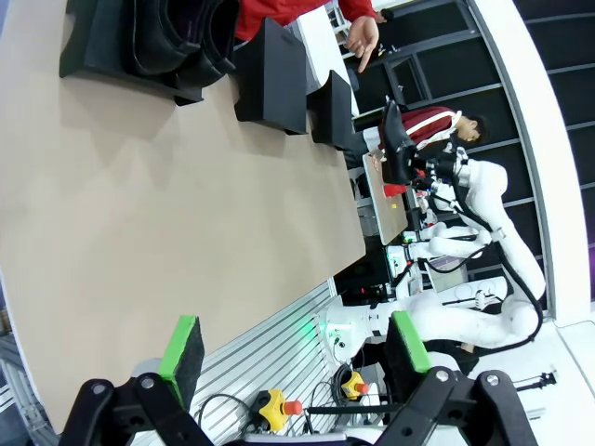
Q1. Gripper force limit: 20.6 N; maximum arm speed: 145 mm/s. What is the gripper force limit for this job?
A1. The gripper force limit is 20.6 N.

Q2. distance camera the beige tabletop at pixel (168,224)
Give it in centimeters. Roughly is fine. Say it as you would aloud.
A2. forty-six centimetres

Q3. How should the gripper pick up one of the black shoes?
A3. Grip it gently by the edge of its opening and lift it slowly so it keeps its shape.

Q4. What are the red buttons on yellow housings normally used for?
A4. Stopping a machine in an emergency

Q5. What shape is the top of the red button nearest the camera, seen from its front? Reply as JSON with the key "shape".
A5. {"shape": "round"}

